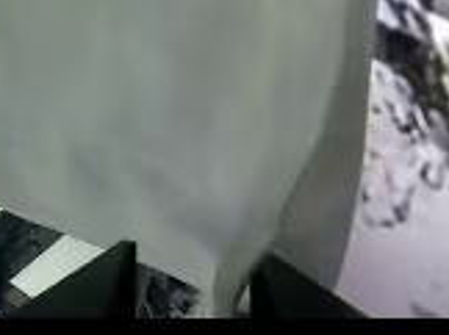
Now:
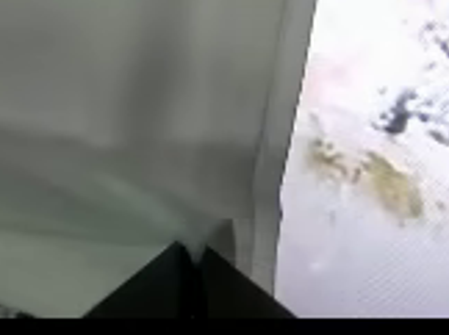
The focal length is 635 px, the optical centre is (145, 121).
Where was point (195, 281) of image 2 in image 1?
on the gripper
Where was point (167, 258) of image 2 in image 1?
on the gripper
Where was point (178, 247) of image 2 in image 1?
on the gripper
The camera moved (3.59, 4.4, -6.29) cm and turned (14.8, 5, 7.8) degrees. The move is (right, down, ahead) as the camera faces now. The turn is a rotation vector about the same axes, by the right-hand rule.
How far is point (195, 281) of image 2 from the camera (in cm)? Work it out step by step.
In image 1: it moves with the camera, so can't triangulate
Estimated depth ≈ 17.1 cm
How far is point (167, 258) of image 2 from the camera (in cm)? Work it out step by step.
In image 1: it moves with the camera, so can't triangulate
Estimated depth ≈ 17.4 cm
